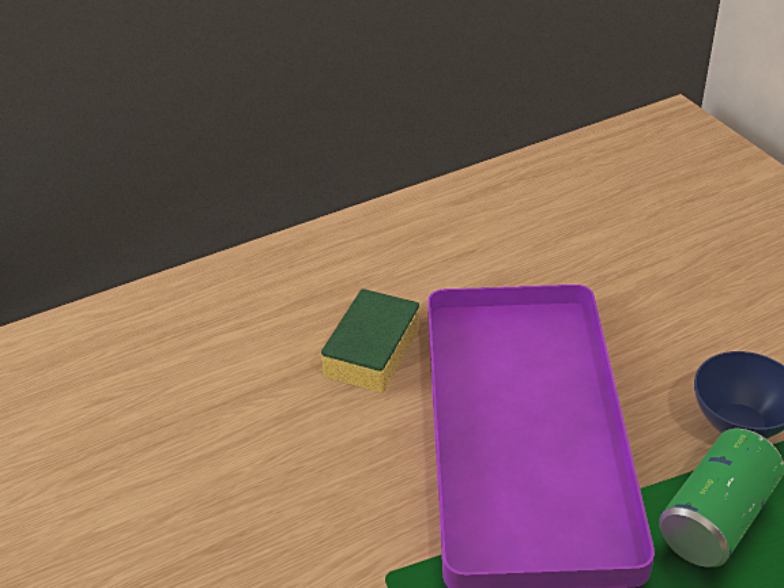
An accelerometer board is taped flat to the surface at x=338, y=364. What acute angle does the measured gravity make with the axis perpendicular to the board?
88°

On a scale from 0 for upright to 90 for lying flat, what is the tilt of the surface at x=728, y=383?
34°

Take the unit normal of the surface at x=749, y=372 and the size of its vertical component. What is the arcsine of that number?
26°

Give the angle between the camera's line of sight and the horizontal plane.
42°

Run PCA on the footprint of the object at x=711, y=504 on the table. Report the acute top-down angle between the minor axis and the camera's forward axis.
51°

